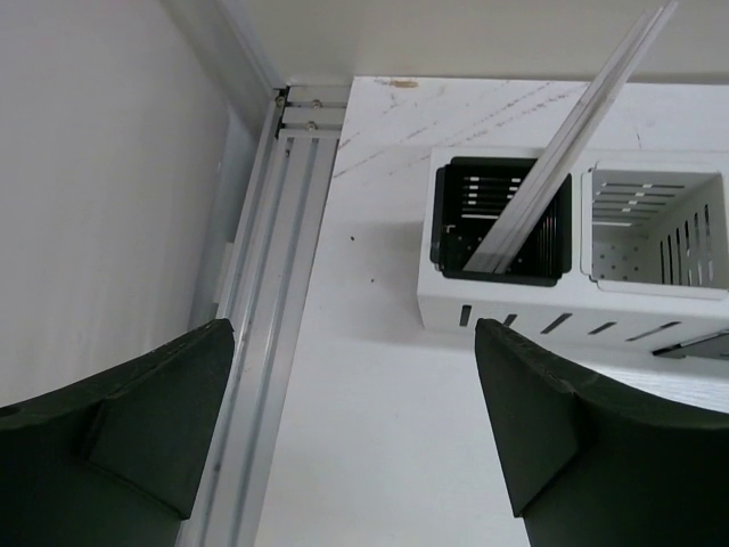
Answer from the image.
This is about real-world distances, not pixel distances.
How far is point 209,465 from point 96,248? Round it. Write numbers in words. twenty-two centimetres
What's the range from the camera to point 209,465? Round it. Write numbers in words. forty-one centimetres
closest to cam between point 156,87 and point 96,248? point 96,248
